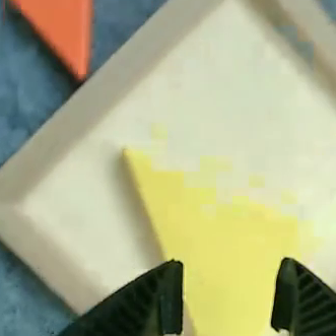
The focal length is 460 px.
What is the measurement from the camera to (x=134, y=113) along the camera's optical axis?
15.3 cm

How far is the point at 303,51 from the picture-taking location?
0.145 m

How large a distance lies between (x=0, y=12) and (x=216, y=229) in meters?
0.098

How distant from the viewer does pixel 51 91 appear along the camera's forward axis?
15.5cm

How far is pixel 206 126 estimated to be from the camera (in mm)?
152

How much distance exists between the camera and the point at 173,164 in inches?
6.04

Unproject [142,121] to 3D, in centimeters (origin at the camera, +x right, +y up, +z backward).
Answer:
(-0.8, 1.5, -15.3)

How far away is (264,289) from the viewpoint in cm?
15.2

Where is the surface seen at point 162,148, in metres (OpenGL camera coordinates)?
(-0.002, 0.006, -0.153)

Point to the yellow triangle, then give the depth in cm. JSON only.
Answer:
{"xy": [220, 249], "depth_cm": 15.2}

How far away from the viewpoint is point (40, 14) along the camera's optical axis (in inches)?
5.68

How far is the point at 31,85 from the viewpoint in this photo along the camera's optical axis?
0.155 m

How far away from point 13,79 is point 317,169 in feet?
0.342

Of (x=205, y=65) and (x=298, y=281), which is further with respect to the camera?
(x=205, y=65)

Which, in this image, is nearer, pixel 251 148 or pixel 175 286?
pixel 175 286

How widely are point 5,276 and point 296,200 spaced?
102mm

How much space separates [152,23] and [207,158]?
46 mm
